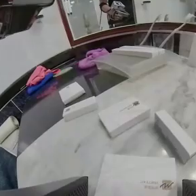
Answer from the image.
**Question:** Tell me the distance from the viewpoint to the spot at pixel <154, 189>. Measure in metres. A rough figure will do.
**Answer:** 0.06

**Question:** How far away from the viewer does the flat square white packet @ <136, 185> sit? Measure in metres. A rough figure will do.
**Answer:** 0.07

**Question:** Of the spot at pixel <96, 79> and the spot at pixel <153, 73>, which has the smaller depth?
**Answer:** spot at pixel <153, 73>

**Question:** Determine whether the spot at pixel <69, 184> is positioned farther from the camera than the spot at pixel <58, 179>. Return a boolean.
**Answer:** false

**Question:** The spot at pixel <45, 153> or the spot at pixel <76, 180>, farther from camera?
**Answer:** spot at pixel <45, 153>

